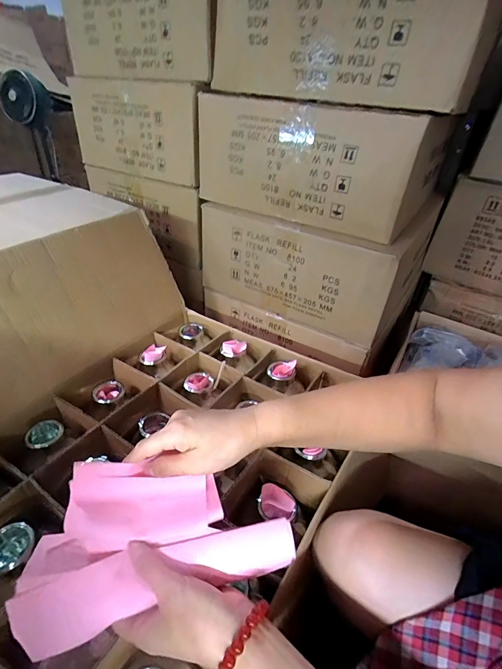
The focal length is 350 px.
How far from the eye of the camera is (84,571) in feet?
1.018

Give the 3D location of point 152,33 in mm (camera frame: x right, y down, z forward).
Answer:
(-214, -655, 766)

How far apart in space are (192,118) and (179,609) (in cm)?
84.3

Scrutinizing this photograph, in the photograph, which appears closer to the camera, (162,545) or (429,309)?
(162,545)

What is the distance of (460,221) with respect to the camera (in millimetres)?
981

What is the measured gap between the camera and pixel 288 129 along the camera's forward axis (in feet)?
2.152

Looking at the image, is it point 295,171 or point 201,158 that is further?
point 201,158

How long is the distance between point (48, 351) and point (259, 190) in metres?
0.519

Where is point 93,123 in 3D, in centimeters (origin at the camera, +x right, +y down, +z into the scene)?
(-42.6, -57.2, 95.5)

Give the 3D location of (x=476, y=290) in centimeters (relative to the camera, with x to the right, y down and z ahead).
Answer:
(66.9, -12.9, 104.2)

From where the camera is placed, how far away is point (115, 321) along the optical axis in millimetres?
688

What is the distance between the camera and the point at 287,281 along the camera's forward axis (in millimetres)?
774

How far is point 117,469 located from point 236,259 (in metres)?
0.581

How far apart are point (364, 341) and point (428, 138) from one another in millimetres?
395

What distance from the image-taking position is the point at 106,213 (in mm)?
737

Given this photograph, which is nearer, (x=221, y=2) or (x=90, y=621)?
(x=90, y=621)

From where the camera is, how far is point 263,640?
0.274 meters

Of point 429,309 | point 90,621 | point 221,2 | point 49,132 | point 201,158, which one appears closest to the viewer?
point 90,621

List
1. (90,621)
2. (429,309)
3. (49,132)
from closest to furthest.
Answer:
(90,621) → (429,309) → (49,132)

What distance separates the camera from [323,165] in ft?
2.133

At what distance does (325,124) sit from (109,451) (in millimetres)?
674

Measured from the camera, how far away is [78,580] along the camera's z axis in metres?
0.307

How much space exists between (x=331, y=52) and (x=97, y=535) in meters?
0.714
